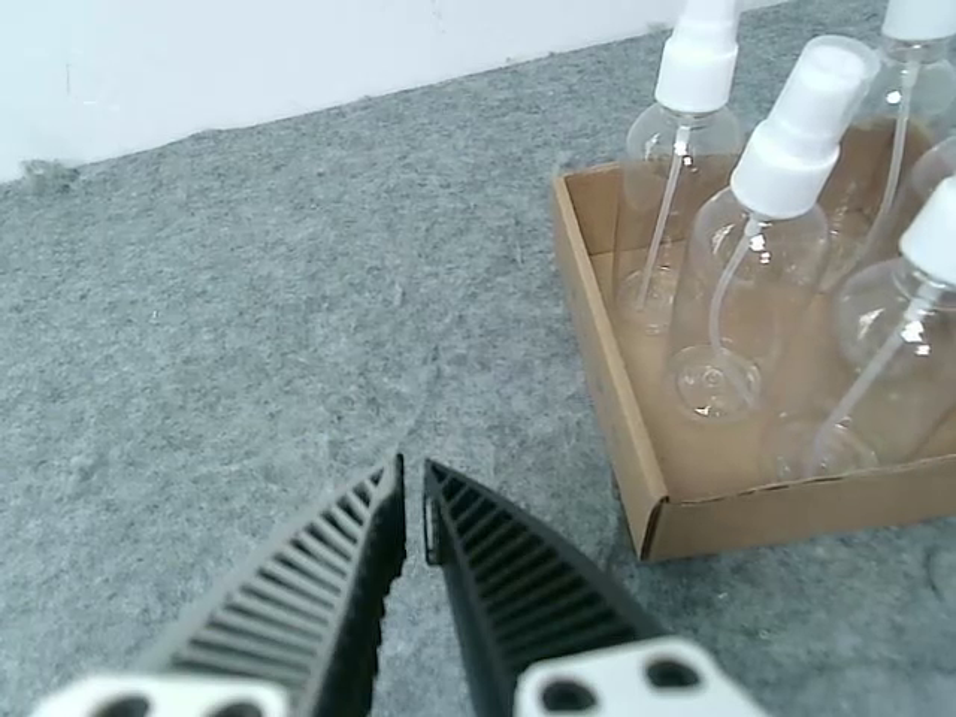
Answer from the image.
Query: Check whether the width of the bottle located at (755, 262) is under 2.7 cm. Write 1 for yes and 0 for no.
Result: 0
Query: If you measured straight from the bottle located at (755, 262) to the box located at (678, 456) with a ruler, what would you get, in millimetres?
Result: About 93 mm, straight-line.
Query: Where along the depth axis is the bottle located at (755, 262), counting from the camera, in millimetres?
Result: Roughly 209 mm from the viewpoint.
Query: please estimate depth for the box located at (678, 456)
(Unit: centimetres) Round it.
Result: 27 cm or so.
